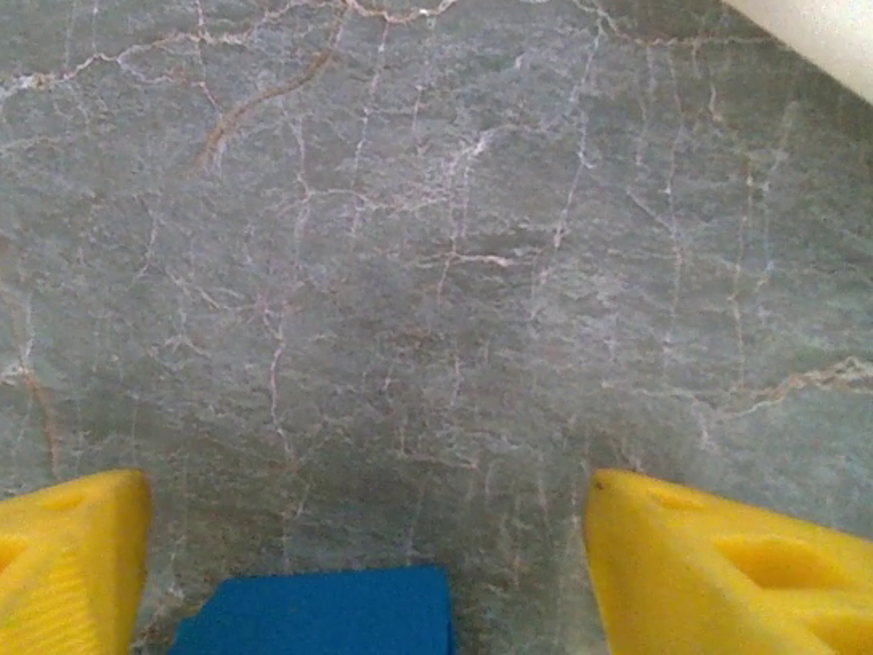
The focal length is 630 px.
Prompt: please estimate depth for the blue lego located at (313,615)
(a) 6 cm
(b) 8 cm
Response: (b)

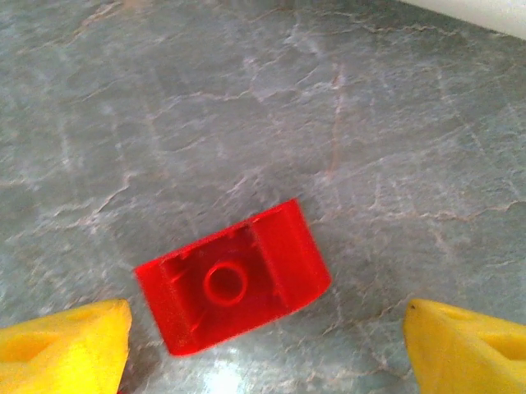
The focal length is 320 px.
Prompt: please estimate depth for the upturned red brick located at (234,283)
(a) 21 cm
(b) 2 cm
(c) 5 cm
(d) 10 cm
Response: (d)

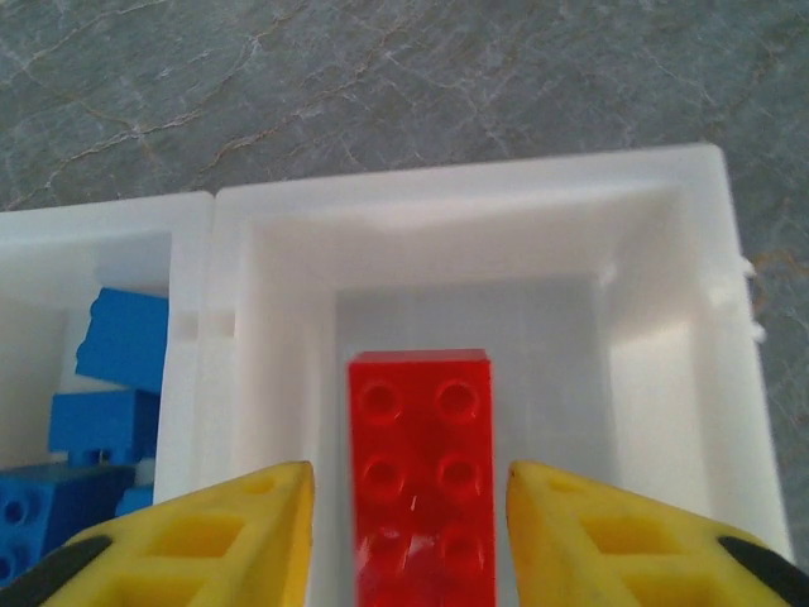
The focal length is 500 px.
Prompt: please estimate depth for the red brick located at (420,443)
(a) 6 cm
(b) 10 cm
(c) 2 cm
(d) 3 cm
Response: (b)

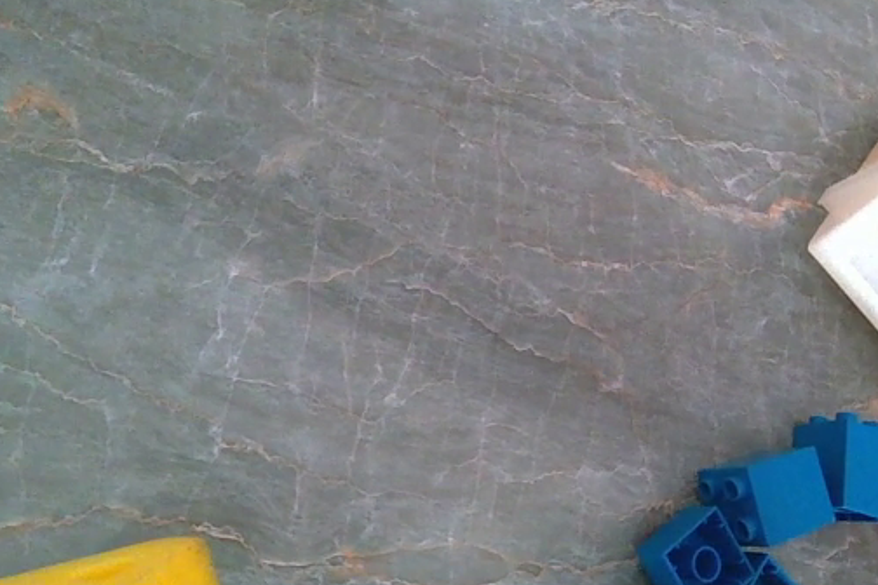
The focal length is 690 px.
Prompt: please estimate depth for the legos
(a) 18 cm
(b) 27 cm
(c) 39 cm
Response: (b)

